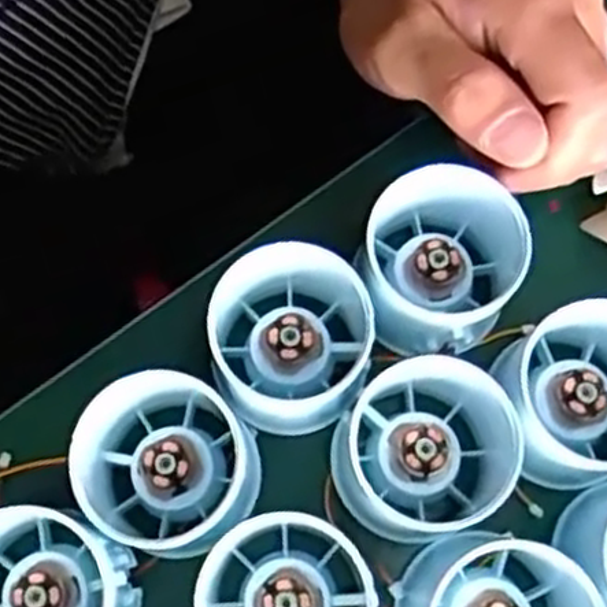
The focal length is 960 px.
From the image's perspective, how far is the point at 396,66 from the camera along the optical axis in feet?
1.025

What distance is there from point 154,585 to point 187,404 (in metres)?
0.060

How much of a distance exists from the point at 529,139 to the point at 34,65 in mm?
299

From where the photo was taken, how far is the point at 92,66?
1.671 ft

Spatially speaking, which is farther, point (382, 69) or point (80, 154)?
point (80, 154)

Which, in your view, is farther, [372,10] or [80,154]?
[80,154]

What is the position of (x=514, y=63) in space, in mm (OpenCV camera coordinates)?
(65, -74, 298)

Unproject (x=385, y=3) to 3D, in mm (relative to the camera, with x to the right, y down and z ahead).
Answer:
(28, -102, 325)

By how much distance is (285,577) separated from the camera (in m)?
0.296

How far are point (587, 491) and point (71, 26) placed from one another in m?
0.340

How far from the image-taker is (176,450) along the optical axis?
30.3 cm

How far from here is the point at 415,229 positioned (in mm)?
352

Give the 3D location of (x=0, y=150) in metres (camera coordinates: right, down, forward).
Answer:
(-0.166, -0.084, 0.521)

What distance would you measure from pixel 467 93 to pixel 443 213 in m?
0.058

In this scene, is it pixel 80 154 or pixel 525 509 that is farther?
pixel 80 154

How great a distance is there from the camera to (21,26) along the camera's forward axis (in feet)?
1.567

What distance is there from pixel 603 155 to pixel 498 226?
0.131 feet

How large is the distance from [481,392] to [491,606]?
0.064m

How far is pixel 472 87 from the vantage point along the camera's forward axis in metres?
0.293

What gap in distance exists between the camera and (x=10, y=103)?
0.503 meters

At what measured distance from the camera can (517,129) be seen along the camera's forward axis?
29.3cm
